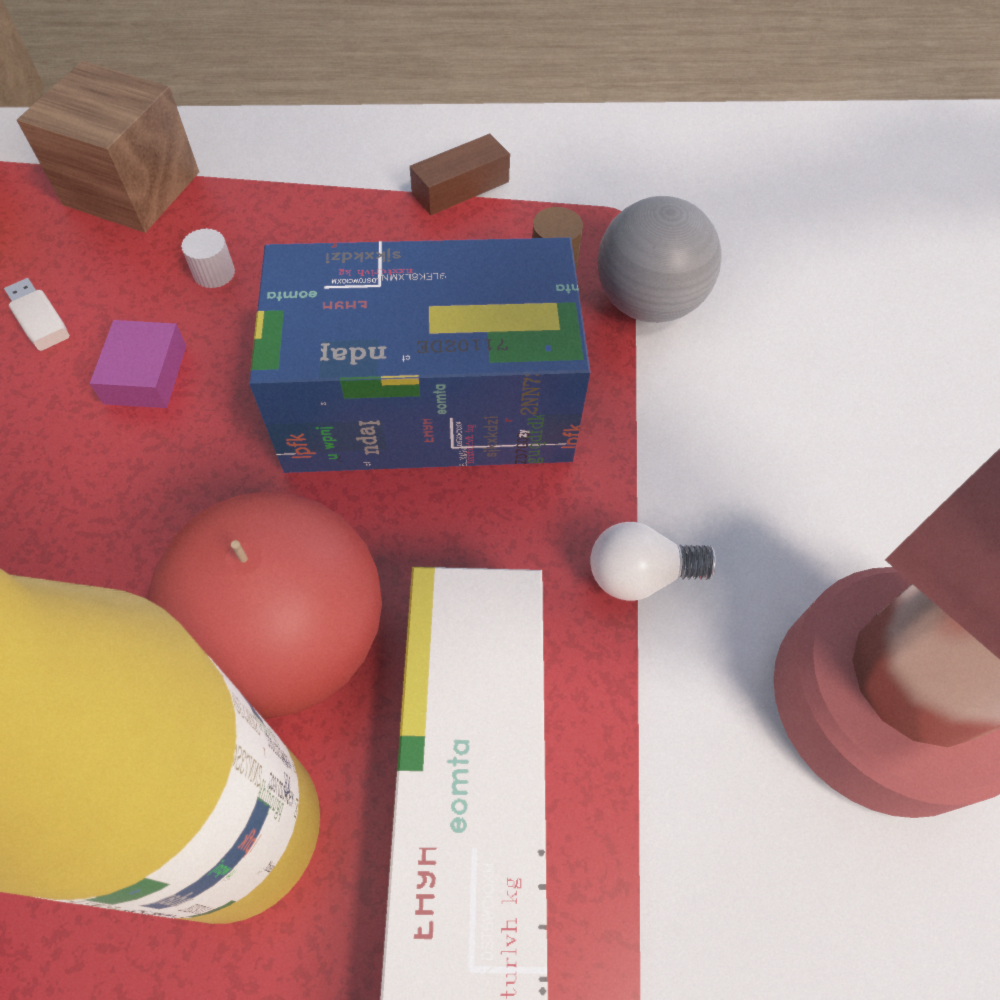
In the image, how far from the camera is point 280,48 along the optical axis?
6.684ft

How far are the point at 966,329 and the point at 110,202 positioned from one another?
43.2 cm

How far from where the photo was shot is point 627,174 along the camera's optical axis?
45.8 centimetres

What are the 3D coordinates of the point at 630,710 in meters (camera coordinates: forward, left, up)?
(0.307, -0.049, -0.079)

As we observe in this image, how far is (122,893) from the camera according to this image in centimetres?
17.3

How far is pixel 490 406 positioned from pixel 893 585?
16.4cm

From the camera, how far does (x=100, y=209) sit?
0.420 metres

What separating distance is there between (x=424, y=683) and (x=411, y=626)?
0.021 m

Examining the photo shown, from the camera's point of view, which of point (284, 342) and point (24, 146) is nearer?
point (284, 342)

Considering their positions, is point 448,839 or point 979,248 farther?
point 979,248

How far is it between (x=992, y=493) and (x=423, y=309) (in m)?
0.205

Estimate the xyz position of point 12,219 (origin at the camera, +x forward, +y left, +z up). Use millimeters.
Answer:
(425, 252, 145)

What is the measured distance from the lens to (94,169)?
39.4 cm

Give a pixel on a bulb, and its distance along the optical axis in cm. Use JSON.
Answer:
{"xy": [645, 561], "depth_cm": 30.6}

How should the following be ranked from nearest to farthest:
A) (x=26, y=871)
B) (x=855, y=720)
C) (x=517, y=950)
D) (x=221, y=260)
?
(x=26, y=871)
(x=517, y=950)
(x=855, y=720)
(x=221, y=260)

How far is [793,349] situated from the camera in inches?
15.71

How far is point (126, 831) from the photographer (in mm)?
151

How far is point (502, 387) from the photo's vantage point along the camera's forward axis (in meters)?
0.310
